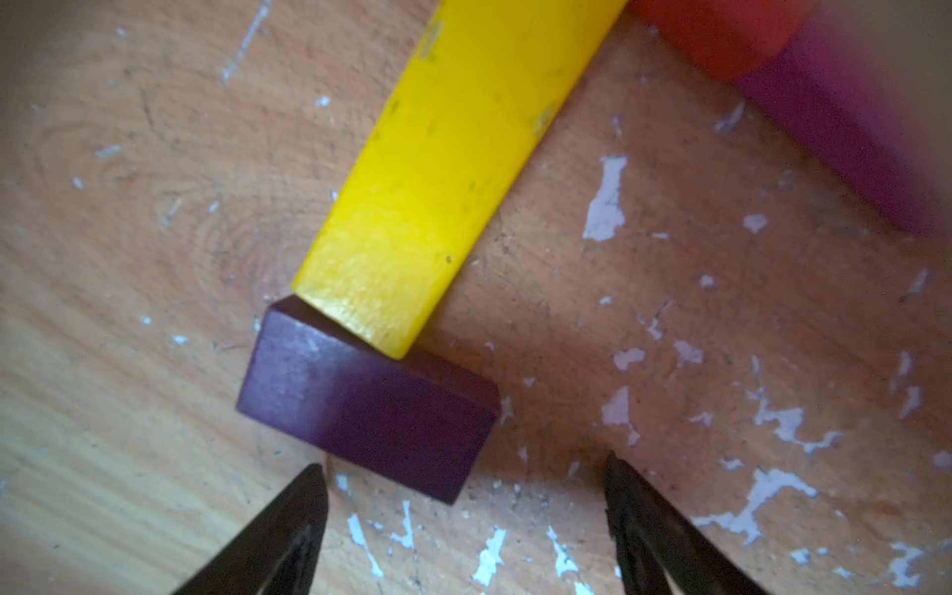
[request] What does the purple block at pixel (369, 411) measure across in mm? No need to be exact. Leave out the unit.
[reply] 28
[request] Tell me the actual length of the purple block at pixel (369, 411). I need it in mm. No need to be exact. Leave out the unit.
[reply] 59
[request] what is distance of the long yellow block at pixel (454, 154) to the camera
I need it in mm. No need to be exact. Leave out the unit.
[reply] 70
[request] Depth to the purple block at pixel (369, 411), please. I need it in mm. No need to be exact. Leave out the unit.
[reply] 82
